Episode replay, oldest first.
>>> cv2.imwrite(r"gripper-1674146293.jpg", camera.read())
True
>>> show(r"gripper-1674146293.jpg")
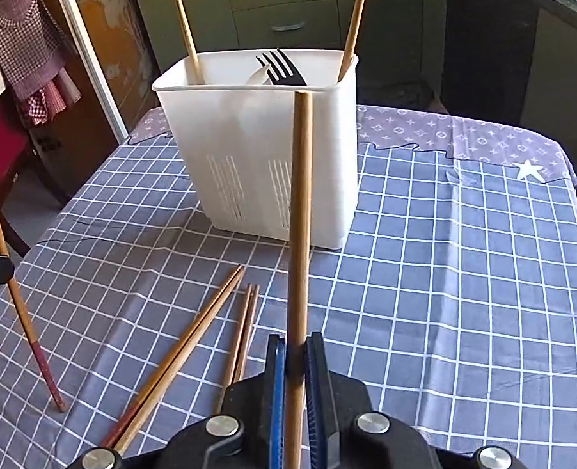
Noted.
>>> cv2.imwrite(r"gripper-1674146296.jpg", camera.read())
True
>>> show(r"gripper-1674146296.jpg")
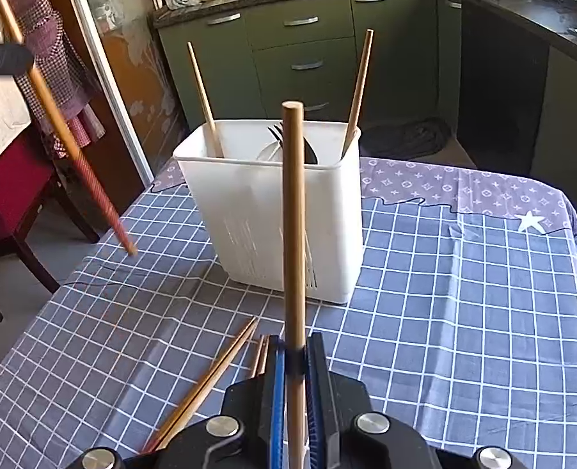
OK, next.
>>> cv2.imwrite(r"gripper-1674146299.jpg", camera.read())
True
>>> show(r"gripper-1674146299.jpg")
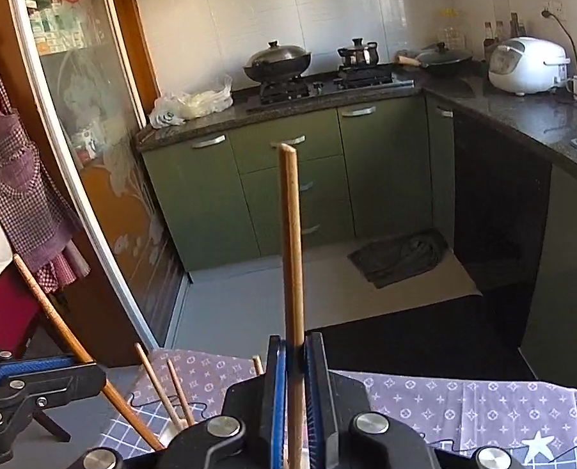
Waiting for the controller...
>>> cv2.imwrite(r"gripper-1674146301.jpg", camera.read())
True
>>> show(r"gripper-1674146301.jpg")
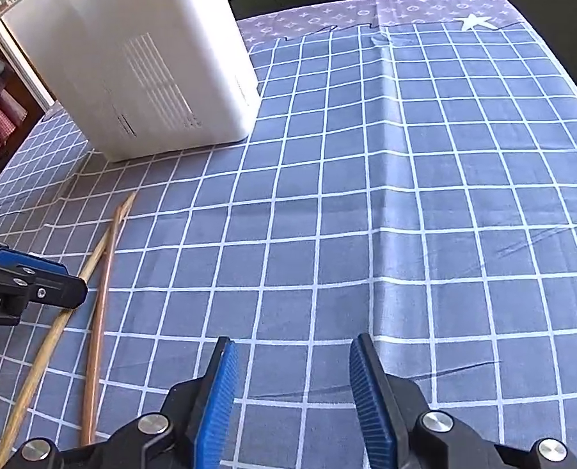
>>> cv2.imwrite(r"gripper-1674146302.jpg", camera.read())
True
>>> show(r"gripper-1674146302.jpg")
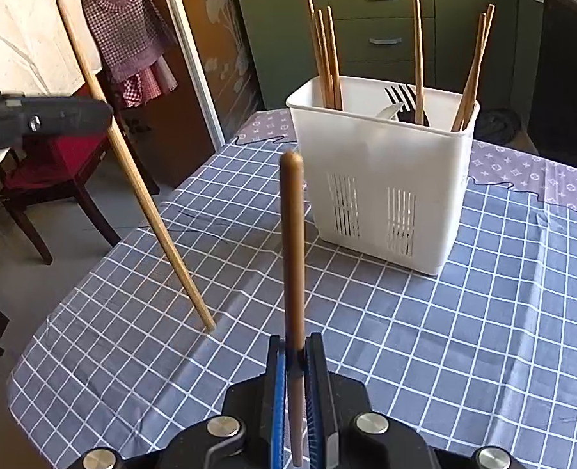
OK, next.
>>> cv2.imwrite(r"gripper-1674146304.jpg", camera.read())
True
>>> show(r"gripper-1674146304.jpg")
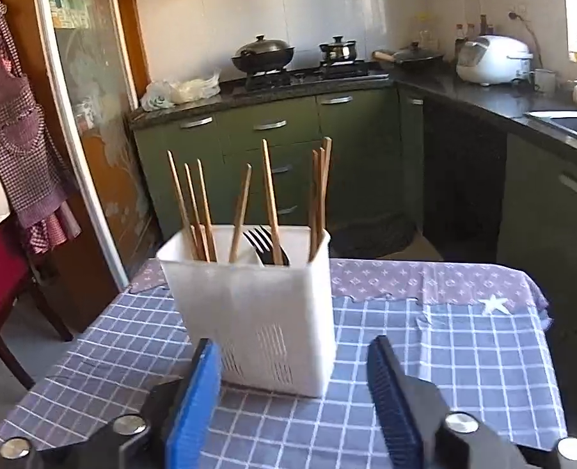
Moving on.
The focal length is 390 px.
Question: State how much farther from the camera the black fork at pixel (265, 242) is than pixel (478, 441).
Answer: 28.6 cm.

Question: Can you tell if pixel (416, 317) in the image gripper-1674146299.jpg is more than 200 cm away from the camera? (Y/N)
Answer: N.

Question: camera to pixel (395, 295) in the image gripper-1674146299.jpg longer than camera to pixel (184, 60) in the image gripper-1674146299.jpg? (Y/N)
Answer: N.

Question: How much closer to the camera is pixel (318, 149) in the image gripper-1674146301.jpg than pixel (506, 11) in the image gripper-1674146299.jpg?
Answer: 117.0 cm.

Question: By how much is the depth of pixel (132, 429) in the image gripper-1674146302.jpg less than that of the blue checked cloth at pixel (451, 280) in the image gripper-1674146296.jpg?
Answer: 6.9 cm.

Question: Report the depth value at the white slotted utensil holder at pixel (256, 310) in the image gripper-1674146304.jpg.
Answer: 31.7 cm.

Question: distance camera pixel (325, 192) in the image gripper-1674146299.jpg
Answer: 179.9 cm.

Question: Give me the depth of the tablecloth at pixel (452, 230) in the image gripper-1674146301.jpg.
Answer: 17.6 cm.

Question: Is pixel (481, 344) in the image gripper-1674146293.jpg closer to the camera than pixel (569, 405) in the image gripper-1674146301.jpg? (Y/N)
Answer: N.

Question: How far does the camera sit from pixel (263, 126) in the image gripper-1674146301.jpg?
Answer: 26.8 cm.

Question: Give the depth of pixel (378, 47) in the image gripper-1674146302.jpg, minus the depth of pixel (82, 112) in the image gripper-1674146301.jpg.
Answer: 140.2 cm.

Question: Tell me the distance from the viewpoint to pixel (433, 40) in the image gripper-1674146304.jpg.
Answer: 202.6 cm.

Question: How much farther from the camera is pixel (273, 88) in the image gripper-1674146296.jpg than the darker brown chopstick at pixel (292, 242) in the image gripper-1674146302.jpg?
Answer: 170.5 cm.

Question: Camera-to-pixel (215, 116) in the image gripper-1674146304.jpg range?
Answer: 174.2 cm.

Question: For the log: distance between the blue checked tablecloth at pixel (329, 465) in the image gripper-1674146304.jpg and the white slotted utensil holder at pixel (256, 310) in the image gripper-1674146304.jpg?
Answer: 14.9 cm.

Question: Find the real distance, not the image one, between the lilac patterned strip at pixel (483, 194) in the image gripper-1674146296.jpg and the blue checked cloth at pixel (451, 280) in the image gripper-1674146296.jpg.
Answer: 15.3 cm.

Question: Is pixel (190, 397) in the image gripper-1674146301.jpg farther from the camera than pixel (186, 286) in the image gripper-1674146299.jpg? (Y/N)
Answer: N.

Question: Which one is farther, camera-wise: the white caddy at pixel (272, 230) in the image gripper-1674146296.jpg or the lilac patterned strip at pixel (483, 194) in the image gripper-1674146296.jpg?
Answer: The lilac patterned strip.

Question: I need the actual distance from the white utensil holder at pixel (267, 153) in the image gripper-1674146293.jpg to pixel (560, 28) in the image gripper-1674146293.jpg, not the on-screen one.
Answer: 89.9 cm.

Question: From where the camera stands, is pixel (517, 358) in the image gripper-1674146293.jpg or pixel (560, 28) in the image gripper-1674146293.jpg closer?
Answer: Pixel (517, 358) in the image gripper-1674146293.jpg.

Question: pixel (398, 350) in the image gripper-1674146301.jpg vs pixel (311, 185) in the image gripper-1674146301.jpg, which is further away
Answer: Pixel (311, 185) in the image gripper-1674146301.jpg.

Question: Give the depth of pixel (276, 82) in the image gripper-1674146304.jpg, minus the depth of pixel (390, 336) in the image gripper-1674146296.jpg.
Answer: 153.7 cm.

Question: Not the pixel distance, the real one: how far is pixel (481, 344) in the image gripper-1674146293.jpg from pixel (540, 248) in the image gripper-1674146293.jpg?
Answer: 12.3 cm.

